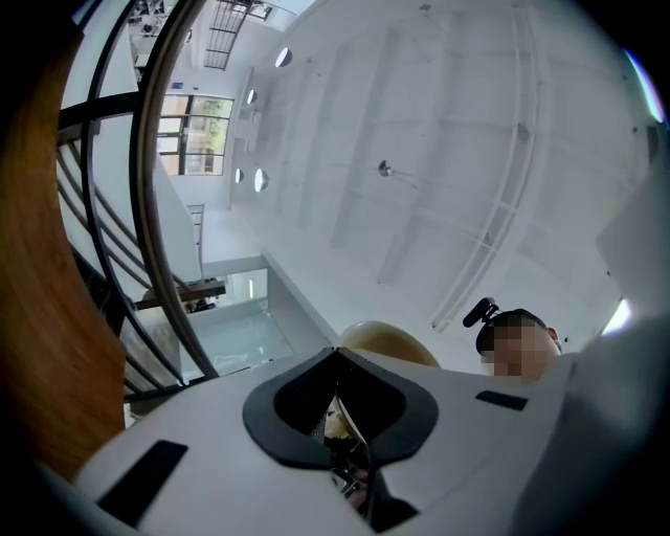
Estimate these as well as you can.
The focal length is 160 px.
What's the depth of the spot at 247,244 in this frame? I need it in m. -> It's roughly 3.440 metres from the lens.
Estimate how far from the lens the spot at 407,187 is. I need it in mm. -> Around 2231 millimetres.
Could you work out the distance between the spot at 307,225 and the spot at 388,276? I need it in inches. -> My estimate is 105.9 inches.
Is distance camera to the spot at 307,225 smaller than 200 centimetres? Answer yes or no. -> no
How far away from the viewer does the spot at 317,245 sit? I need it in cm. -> Roughly 366.0 centimetres.
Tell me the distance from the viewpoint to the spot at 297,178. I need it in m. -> Roughly 4.182 metres.
